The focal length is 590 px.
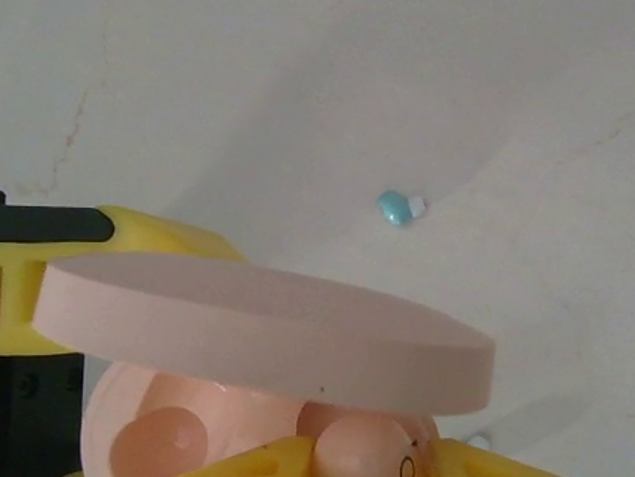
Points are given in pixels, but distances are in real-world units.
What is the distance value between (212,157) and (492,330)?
0.219 metres

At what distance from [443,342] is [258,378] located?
0.070ft

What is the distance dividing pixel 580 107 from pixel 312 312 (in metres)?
0.306

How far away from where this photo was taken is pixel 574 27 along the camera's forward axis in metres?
0.328

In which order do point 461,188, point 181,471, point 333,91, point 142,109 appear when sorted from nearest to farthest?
1. point 181,471
2. point 461,188
3. point 333,91
4. point 142,109

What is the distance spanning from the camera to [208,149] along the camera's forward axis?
1.362 feet

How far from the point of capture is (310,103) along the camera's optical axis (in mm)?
388

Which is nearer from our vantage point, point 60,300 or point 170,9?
point 60,300

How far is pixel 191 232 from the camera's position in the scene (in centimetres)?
11.4

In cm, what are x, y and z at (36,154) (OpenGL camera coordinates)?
(-21.8, 6.5, -47.8)

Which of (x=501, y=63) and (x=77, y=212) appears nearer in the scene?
(x=77, y=212)

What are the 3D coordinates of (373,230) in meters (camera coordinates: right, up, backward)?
(0.035, 0.004, -0.359)

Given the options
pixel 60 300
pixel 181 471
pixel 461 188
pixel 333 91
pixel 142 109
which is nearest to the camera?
pixel 60 300

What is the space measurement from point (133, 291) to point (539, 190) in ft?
0.982

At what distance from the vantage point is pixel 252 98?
0.407m

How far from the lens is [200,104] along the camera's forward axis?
1.386 feet

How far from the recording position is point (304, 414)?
0.093 meters

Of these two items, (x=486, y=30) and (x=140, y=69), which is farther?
(x=140, y=69)

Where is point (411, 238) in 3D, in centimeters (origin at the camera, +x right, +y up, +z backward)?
(5.6, 0.0, -34.9)

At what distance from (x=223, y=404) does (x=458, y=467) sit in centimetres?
3.9

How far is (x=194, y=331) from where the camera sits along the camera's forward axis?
2.43 inches

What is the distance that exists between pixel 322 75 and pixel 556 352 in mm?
223

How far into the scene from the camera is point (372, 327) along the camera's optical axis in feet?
0.216
